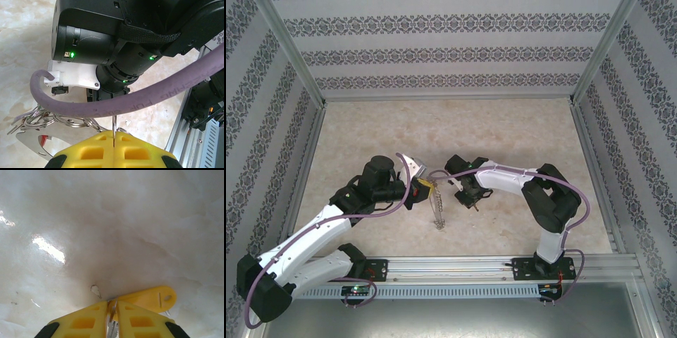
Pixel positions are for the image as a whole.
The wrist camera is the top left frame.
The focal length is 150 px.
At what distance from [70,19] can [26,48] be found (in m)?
0.271

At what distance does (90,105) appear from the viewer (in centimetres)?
6.8

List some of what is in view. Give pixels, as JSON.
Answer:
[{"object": "thick purple cable", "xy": [146, 101]}]

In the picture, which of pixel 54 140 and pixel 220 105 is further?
pixel 220 105

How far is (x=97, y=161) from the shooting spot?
2.40 inches

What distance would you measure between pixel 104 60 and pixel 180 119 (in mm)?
326

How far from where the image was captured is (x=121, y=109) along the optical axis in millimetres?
60

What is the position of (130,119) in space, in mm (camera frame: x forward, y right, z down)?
(343, 42, 79)

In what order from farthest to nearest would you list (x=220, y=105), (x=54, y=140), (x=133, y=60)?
(x=220, y=105), (x=54, y=140), (x=133, y=60)

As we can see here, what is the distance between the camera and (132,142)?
76 mm

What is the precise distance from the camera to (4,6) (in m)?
0.373

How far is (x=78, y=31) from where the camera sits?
0.127 meters

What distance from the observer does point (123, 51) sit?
171mm

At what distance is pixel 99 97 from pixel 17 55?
0.722 feet

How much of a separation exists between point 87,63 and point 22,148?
0.631 feet

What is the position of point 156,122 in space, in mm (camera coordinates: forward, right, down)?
(364, 107, 92)

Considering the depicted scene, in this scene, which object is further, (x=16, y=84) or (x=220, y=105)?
(x=220, y=105)

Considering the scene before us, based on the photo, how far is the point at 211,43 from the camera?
632 mm
